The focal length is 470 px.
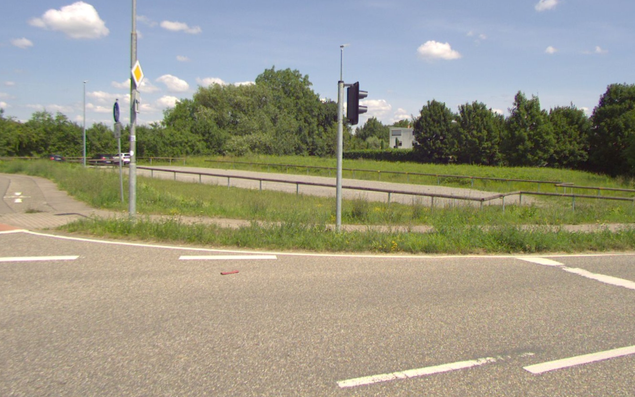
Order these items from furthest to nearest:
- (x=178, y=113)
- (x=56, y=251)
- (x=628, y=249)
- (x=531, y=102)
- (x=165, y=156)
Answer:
(x=178, y=113) → (x=165, y=156) → (x=531, y=102) → (x=628, y=249) → (x=56, y=251)

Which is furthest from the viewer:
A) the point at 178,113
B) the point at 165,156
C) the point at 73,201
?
the point at 178,113

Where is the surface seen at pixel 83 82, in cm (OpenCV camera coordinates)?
(-2072, -992, 4109)

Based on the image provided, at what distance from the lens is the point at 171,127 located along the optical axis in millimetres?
75906

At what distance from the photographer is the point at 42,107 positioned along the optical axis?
58.4 m

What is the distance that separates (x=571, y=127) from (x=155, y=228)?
65.9 m

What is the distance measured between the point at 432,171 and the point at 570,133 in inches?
1113

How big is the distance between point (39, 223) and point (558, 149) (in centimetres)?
6434

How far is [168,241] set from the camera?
850 centimetres

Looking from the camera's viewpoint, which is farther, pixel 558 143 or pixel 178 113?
pixel 178 113

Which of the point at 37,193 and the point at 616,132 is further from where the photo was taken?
the point at 616,132

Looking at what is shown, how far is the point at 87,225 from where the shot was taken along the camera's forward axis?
30.5 ft

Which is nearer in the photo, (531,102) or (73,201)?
(73,201)

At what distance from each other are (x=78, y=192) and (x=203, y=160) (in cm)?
5226

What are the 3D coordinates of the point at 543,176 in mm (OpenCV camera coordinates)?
(19354, -1833, 40625)

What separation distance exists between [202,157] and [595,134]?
173ft

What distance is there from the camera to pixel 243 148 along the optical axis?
247 feet

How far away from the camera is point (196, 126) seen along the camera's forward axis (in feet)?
246

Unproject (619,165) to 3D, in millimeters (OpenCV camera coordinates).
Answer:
(35286, -3719, 55337)

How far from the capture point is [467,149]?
6750 cm

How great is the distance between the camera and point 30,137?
54495 millimetres

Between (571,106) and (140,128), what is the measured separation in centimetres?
6025

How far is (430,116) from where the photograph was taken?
76528 millimetres
